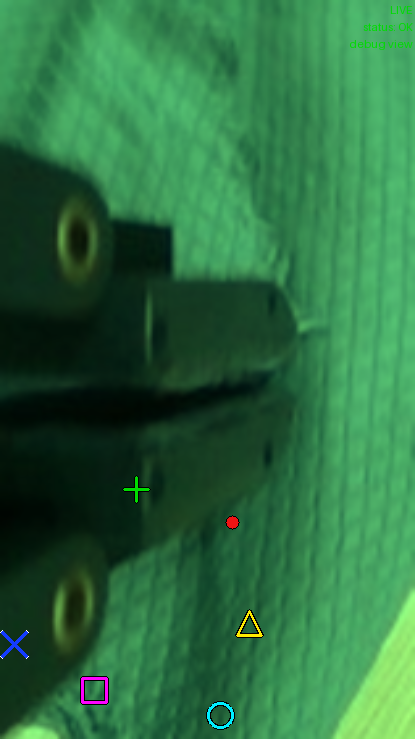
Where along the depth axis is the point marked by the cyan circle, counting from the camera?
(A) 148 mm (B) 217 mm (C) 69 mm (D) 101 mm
(D)

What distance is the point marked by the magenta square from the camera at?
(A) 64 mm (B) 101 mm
(B)

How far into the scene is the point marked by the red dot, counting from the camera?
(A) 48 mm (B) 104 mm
(B)

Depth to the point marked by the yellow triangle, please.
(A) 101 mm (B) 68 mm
(A)

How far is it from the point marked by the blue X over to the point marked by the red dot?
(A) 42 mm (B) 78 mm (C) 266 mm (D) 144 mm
(A)

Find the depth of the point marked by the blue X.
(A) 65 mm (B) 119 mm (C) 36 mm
(A)

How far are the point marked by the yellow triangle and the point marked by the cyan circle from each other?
10 mm.

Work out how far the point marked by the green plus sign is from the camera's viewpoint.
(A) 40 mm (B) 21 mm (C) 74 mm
(C)

